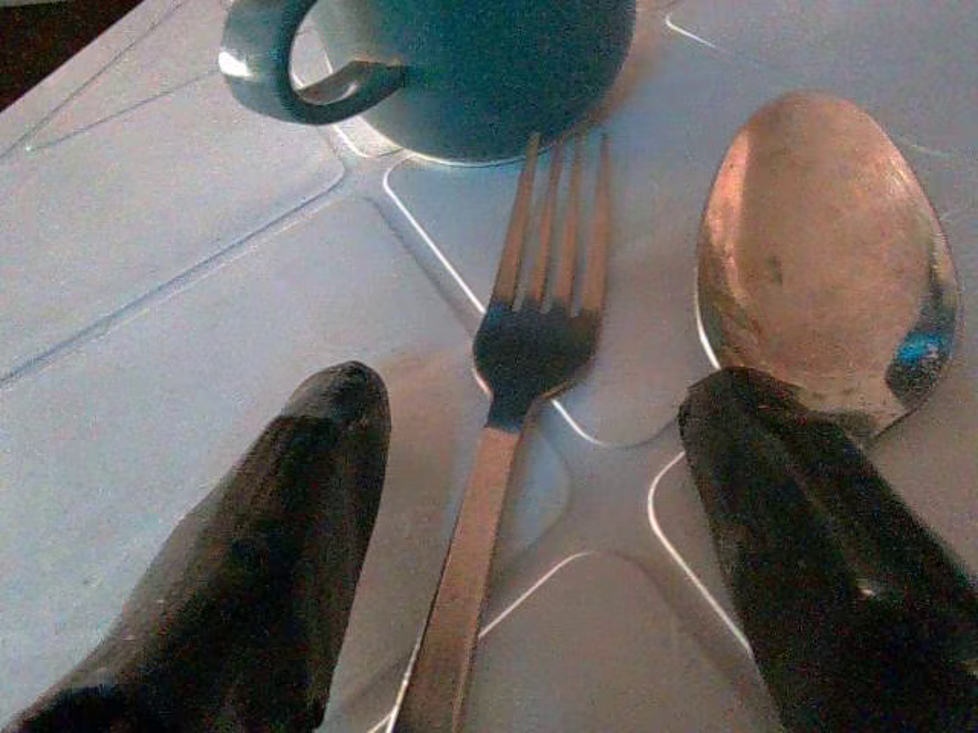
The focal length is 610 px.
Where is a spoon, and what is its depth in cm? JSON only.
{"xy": [825, 258], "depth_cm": 10.3}
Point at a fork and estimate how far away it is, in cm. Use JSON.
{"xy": [512, 442], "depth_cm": 10.2}
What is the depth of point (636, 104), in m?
0.16
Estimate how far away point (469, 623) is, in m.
0.09
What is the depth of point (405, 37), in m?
0.12
